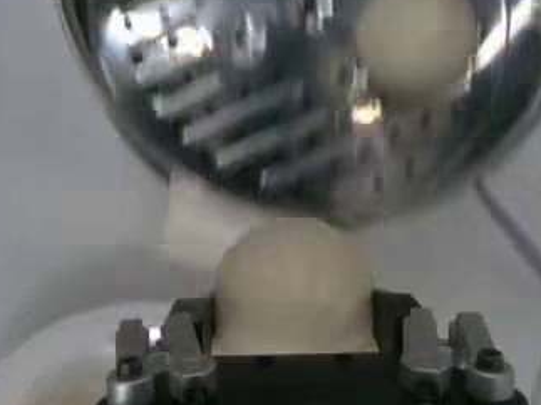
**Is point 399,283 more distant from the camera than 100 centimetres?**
no

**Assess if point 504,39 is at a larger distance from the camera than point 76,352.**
no

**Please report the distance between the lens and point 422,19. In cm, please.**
The depth is 32.5 centimetres.

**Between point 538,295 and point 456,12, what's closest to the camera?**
Looks like point 456,12.

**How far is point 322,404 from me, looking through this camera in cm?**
I'd estimate 14.0 centimetres.

